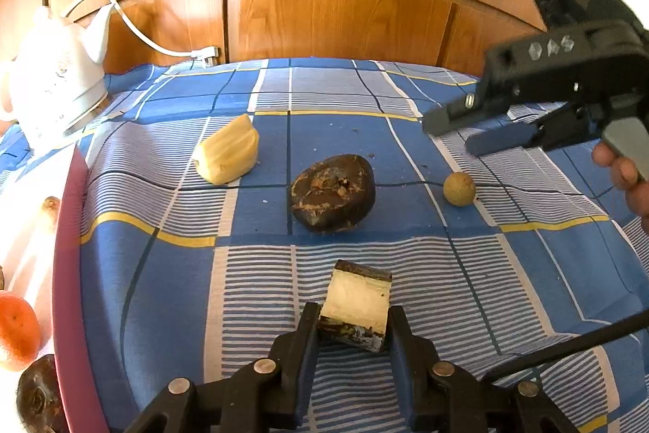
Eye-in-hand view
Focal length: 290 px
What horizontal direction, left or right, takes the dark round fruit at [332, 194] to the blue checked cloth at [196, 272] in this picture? left
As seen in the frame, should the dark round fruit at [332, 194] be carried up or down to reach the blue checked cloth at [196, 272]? down
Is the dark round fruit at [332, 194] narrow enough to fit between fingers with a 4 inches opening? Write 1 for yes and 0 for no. 1
